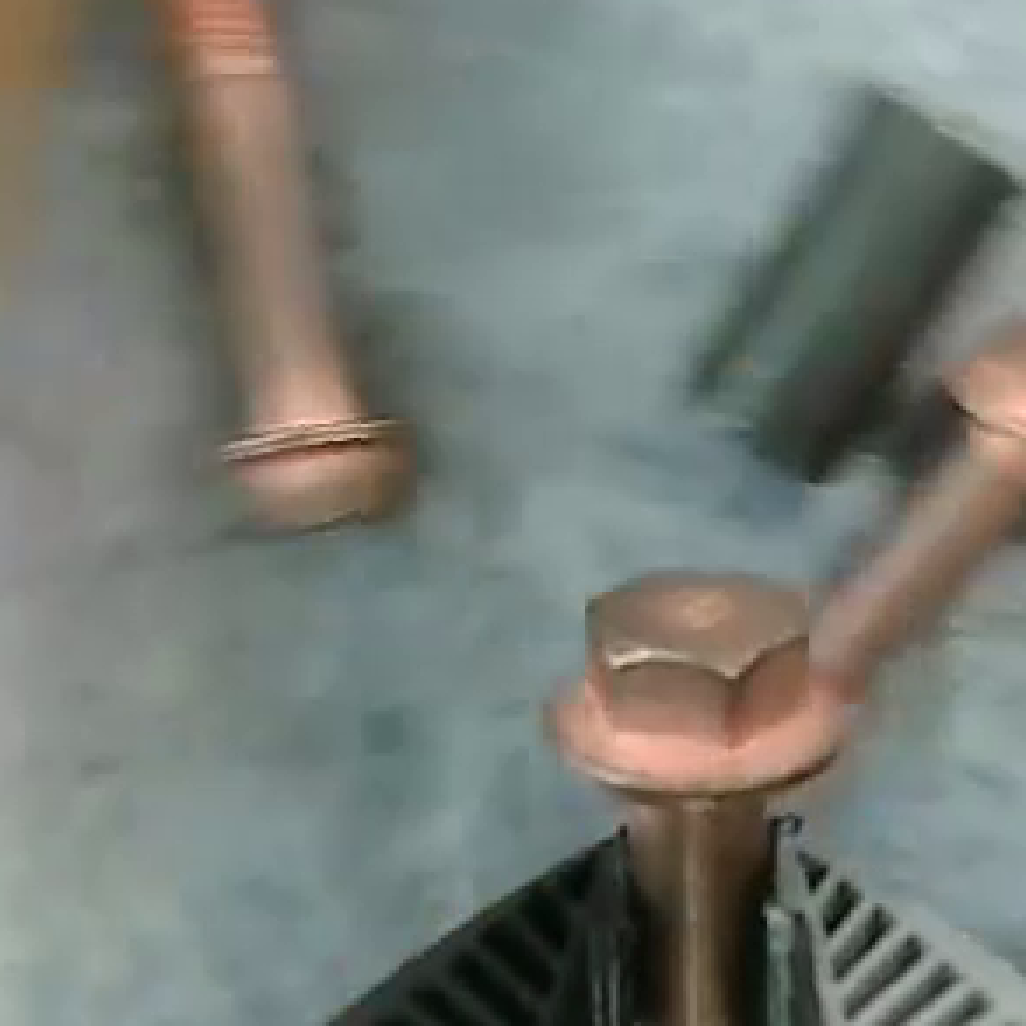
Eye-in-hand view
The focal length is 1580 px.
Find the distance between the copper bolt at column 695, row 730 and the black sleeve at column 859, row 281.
57 mm.

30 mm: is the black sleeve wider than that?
No.

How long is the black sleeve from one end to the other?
33 mm.

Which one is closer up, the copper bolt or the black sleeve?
The copper bolt.

